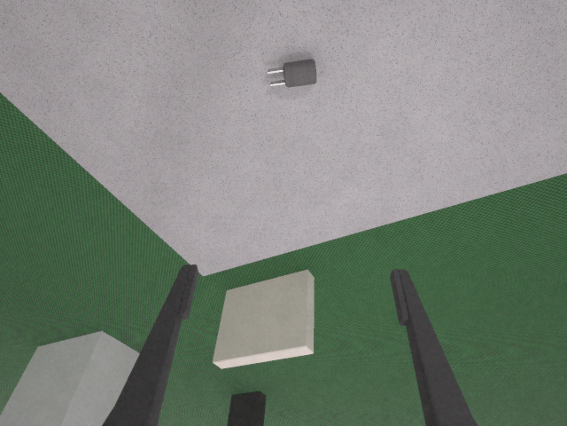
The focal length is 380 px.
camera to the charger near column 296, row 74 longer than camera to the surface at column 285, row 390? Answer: No.
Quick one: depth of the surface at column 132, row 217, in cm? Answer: 148.0 cm.
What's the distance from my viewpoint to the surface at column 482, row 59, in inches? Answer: 13.7 in.
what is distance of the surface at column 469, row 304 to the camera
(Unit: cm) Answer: 175.8 cm.
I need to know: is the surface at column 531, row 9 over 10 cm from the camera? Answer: Yes.
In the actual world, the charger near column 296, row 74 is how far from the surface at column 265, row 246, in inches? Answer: 11.0 in.
